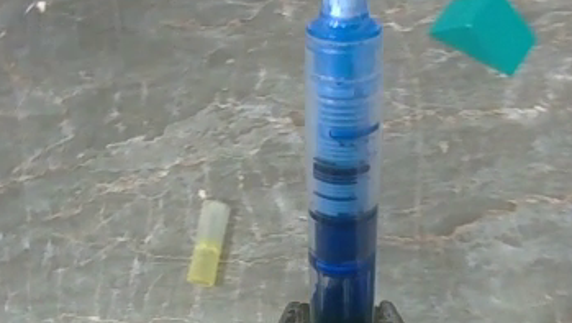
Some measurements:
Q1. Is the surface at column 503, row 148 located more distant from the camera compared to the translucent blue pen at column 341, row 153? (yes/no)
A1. Yes

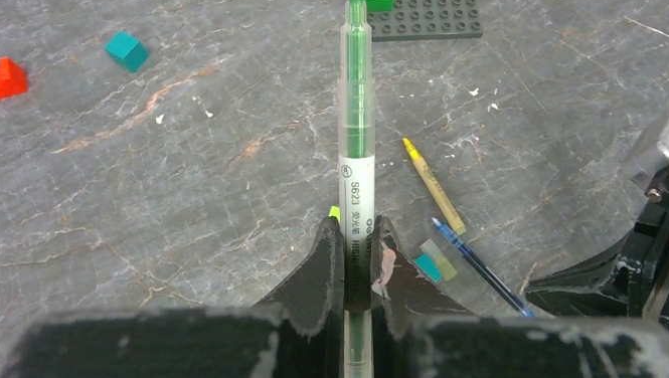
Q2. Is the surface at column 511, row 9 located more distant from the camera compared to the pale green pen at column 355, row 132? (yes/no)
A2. Yes

